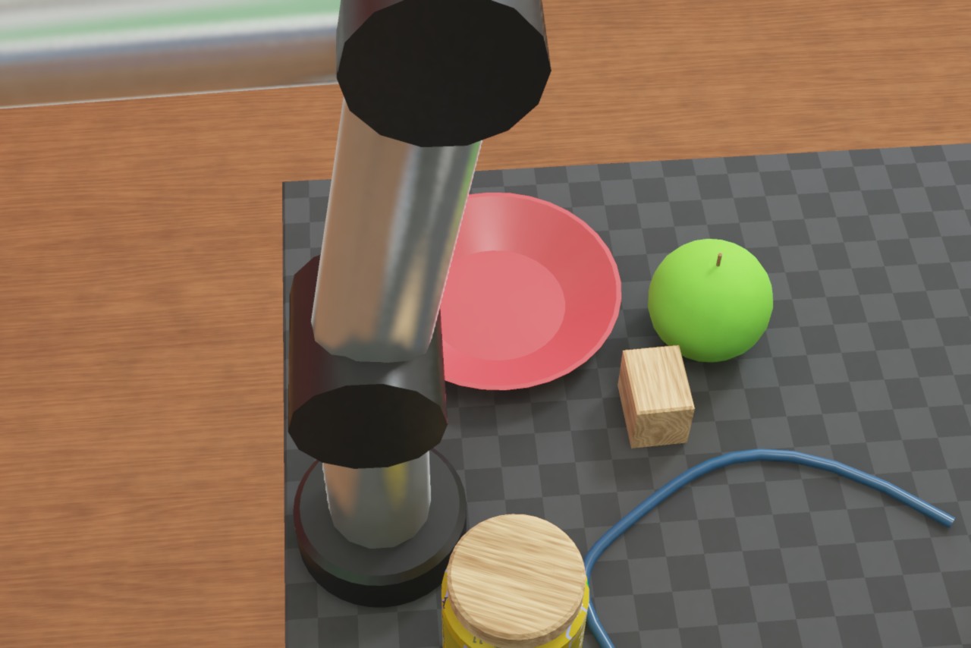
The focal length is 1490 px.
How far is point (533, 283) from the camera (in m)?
0.965
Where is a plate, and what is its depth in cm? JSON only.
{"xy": [524, 294], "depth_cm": 95.9}
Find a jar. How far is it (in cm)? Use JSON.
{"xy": [514, 587], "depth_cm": 71.9}
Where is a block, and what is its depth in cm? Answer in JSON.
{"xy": [655, 396], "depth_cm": 87.0}
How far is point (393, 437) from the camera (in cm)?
70.2
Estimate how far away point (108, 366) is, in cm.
199.9
